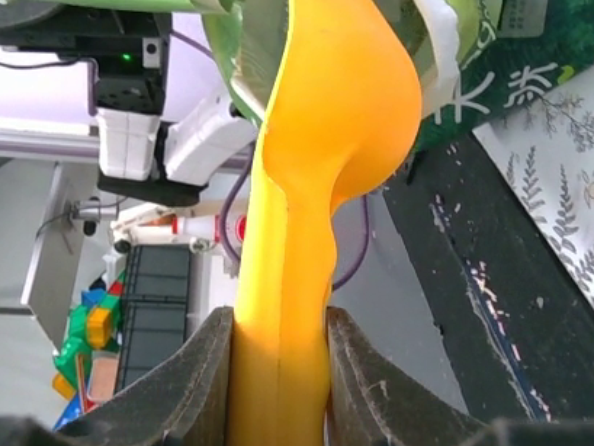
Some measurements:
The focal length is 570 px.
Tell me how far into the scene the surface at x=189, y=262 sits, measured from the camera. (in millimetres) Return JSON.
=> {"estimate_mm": 3106}
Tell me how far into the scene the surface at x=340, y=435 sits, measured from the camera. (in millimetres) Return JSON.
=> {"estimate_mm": 97}
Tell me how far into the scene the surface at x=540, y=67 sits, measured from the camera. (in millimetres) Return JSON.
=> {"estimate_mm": 276}
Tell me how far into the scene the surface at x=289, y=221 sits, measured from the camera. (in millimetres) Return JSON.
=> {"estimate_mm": 134}
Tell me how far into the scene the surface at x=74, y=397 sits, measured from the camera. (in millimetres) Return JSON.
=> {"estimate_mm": 2618}
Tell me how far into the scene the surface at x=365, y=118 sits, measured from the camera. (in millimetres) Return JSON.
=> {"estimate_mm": 145}
